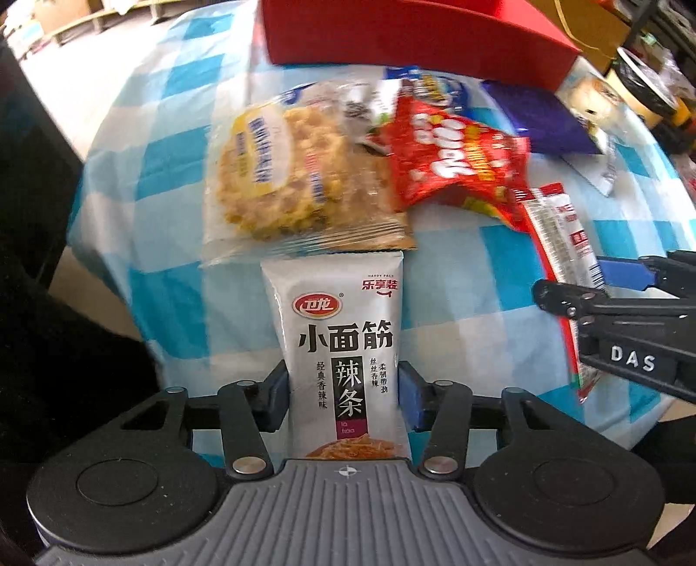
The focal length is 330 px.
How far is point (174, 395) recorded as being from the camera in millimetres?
86

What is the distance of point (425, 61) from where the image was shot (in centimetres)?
19.9

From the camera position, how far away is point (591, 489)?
4.1 cm

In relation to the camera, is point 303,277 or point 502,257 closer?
point 303,277

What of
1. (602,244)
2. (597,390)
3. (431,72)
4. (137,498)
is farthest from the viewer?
(431,72)

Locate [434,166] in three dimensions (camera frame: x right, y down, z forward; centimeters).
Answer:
(4.9, -7.1, 16.8)

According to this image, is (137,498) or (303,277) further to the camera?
(303,277)

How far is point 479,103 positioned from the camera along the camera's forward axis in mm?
211

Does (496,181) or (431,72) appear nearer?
(496,181)

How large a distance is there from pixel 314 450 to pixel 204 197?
0.155 m

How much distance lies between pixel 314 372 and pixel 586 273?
17.3 centimetres

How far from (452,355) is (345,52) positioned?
220 mm

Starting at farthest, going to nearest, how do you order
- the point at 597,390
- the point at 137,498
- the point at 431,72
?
1. the point at 431,72
2. the point at 597,390
3. the point at 137,498

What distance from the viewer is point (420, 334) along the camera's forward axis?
6.60 inches

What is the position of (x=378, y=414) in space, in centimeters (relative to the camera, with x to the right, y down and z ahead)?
(1.3, 5.0, 12.9)

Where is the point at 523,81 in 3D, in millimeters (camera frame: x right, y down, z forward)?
(151, -181, 204)

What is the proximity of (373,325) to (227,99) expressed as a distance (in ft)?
0.668

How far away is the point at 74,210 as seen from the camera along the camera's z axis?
16.5 centimetres

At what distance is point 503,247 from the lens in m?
0.180

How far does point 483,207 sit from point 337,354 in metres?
0.121

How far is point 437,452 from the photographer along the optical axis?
0.064 m

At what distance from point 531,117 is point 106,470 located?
0.299 meters

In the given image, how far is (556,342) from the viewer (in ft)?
0.547
